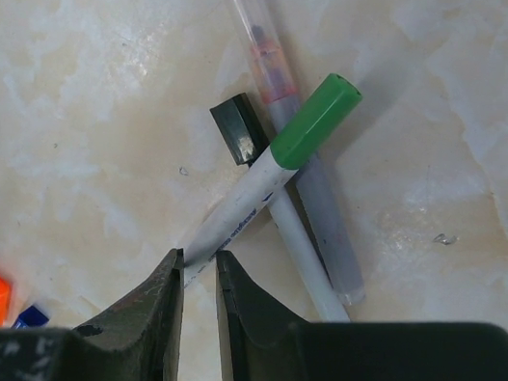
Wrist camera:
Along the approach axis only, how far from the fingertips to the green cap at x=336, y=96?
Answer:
0.014 m.
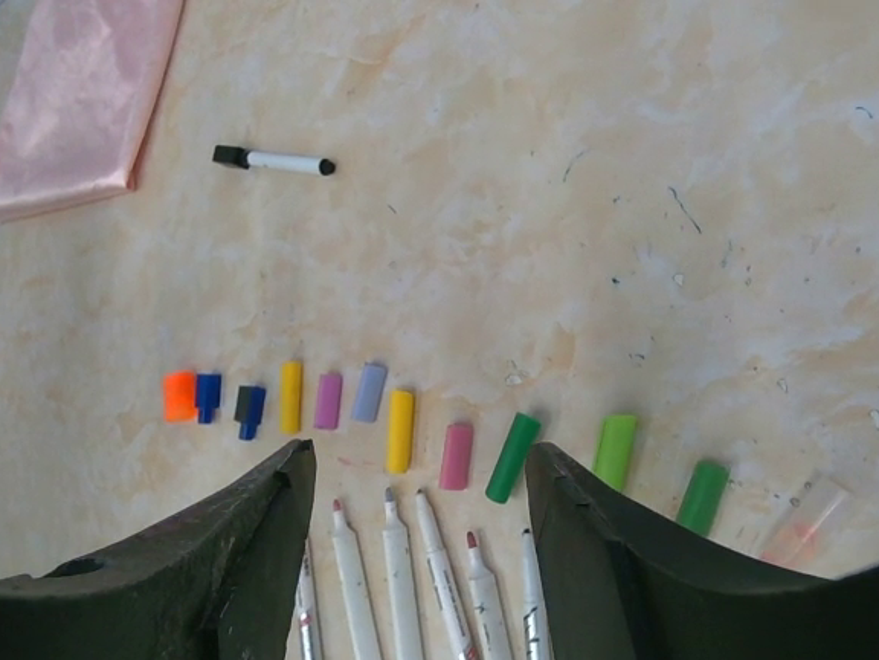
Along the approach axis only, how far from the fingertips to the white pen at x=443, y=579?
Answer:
0.026 m.
